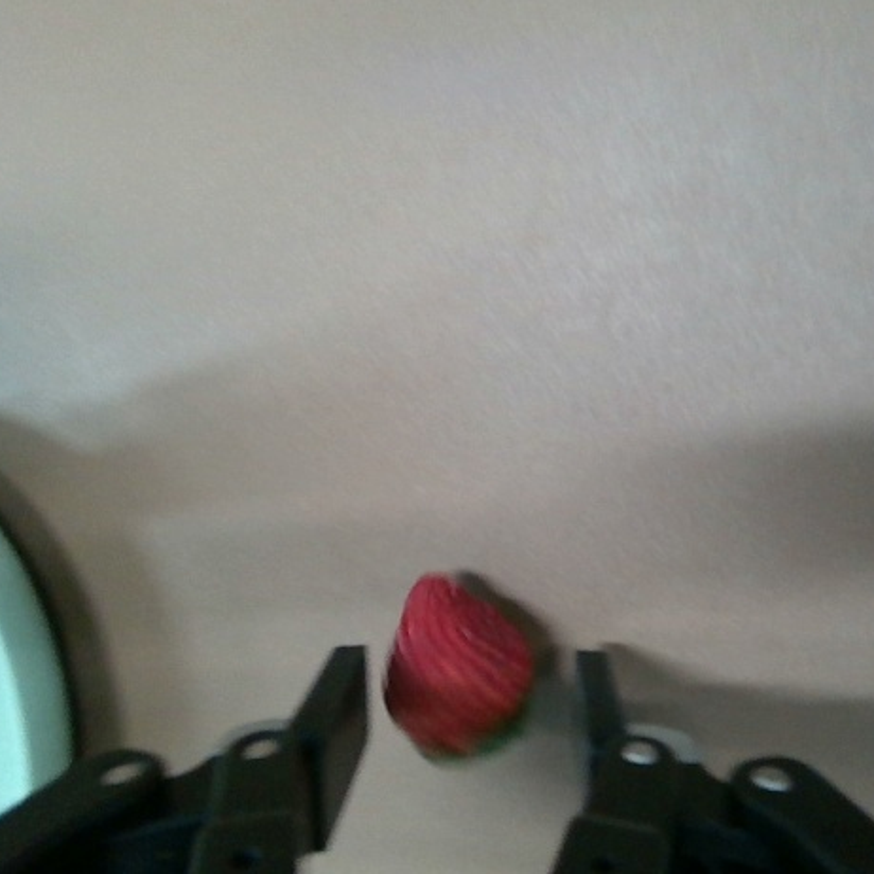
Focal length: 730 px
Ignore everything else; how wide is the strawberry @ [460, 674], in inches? 1.2
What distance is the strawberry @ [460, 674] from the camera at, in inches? 5.8
